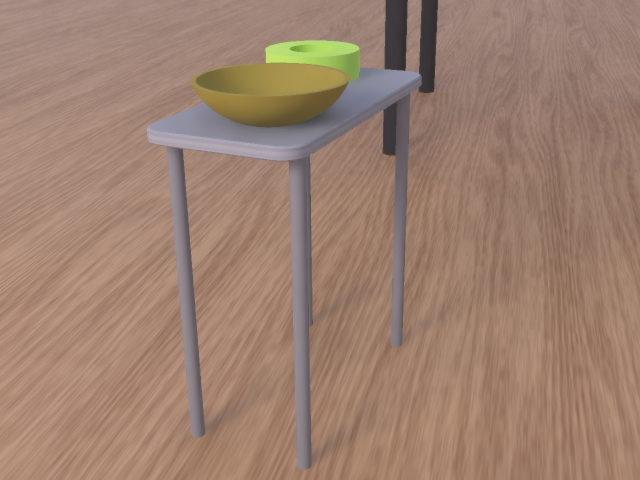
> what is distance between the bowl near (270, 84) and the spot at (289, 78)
Roughly 12 millimeters.
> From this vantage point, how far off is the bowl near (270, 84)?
Roughly 496 millimeters.
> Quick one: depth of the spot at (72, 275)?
Roughly 773 millimeters.
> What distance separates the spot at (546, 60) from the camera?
Roughly 1711 millimeters.
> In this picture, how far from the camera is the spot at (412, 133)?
Roughly 1211 millimeters.
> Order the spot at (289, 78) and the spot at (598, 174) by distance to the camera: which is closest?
The spot at (289, 78).
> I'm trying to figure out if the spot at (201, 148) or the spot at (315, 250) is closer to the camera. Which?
The spot at (201, 148).
